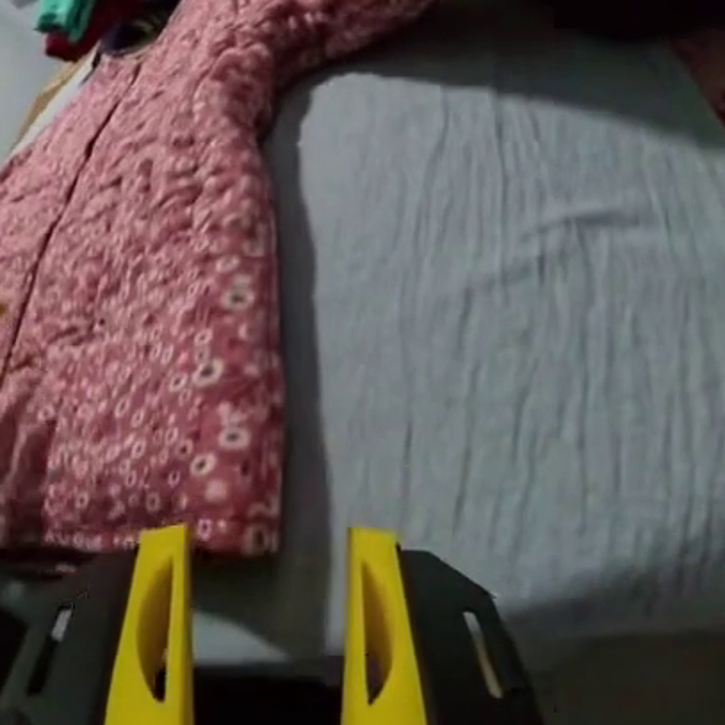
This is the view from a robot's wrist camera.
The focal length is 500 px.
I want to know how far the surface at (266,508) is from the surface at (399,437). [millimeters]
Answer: 61 millimeters.
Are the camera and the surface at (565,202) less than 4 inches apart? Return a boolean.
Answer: False
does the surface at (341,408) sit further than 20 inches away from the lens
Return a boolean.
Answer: False
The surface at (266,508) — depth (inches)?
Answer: 7.4 inches.
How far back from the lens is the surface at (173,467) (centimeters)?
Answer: 20.0 centimeters.
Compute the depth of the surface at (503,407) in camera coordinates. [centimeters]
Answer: 18.8 centimeters.
